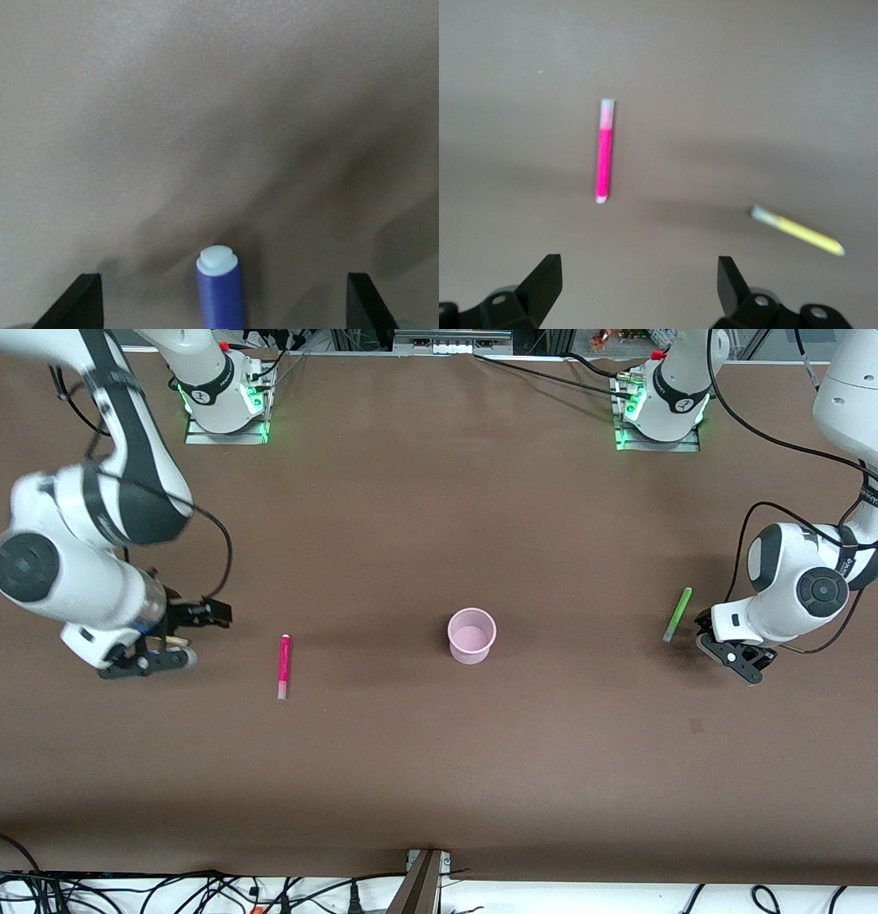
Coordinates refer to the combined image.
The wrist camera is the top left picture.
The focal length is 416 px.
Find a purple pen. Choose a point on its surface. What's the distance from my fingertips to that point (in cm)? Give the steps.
Where the fingertips would meet: at (225, 282), depth ≈ 16.4 cm
Purple pen: at (223, 325), depth ≈ 15.4 cm
Forward = object depth − fingertip depth = 15.4 − 16.4 = -1.0 cm
Right of the fingertips ≈ 0.0 cm
Down from the fingertips ≈ 1.2 cm
Straight-line distance = √(forward² + right² + down²) = √((-1.0)² + 0.0² + 1.2²) = 1.6 cm
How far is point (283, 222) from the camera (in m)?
0.150
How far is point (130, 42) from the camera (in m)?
0.139
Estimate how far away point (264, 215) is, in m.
0.150
